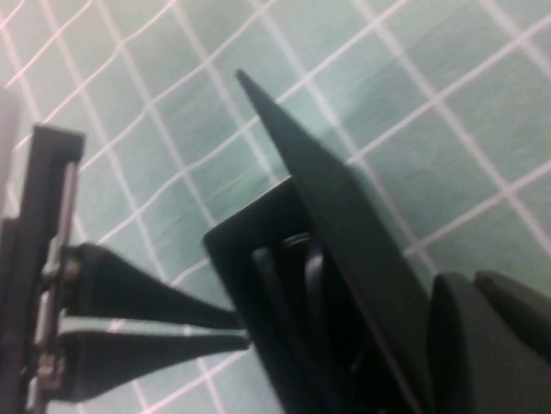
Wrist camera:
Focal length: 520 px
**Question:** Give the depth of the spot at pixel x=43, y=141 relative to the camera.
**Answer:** The spot at pixel x=43, y=141 sits about 7.3 in away.

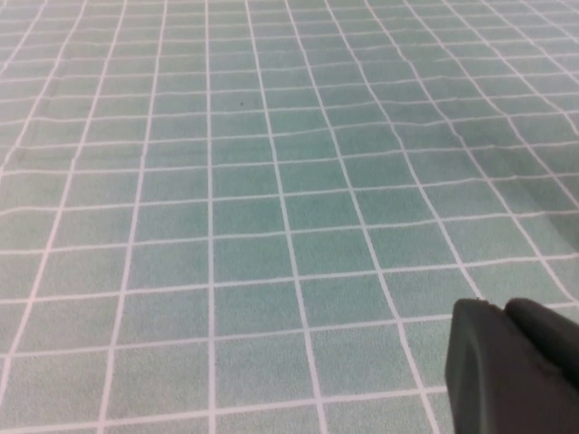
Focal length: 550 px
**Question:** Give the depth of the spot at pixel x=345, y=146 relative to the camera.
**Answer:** The spot at pixel x=345, y=146 sits about 16.2 in away.

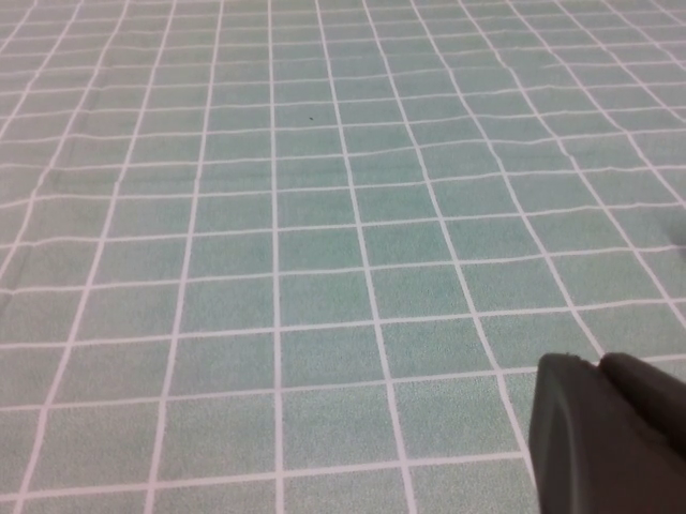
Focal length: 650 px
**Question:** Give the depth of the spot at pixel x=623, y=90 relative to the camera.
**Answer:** The spot at pixel x=623, y=90 sits about 19.4 in away.

